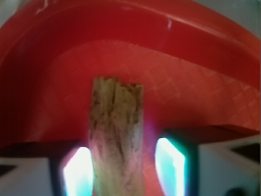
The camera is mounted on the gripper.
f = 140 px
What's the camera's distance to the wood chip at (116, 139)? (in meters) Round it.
0.05

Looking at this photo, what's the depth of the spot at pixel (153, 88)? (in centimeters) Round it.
6

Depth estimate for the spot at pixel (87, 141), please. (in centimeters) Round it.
6

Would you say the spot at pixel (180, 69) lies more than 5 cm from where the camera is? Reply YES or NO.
YES

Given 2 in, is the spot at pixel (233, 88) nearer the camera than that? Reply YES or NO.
NO

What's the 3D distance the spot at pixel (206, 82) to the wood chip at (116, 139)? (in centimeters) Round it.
5

